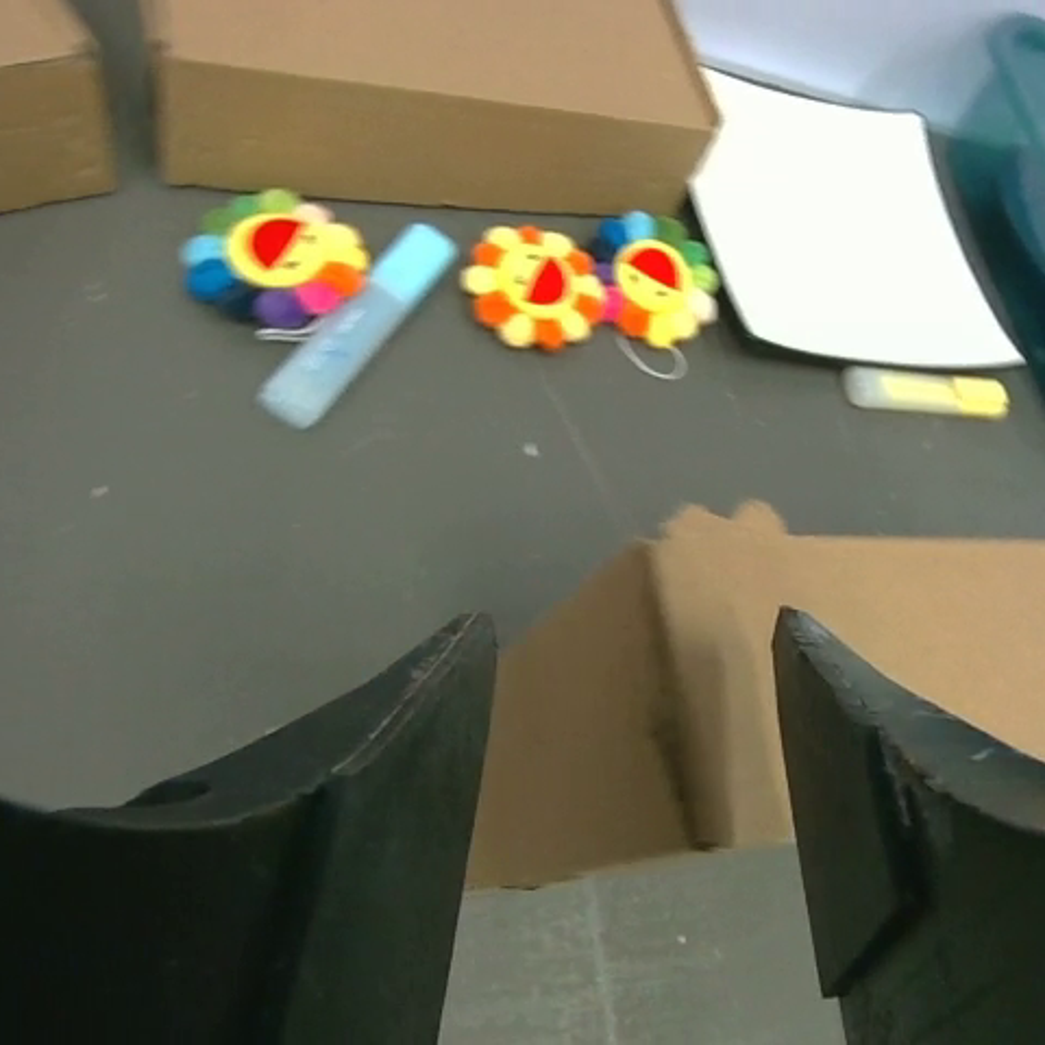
<question>If the yellow marker at (878, 390) stays put and the orange-and-yellow flower toy at (534, 284) is nudged so they touch, which way is the orange-and-yellow flower toy at (534, 284) nudged, left or right, as the camera sees it?</question>
<answer>right</answer>
<question>To push the box at (11, 99) out of the shot without it ever being centred, should the camera turn right or left?</question>
<answer>right</answer>
<question>An arrow drawn on the photo from the rainbow flower toy at (268, 260) to the yellow marker at (878, 390) points which way horizontally, right or left?</question>
<answer>right</answer>
<question>If someone who confuses left with right were asked to point at the object on the left here, which would they point at, the orange-and-yellow flower toy at (534, 284) or the blue marker at (321, 369)?</question>
<answer>the orange-and-yellow flower toy</answer>
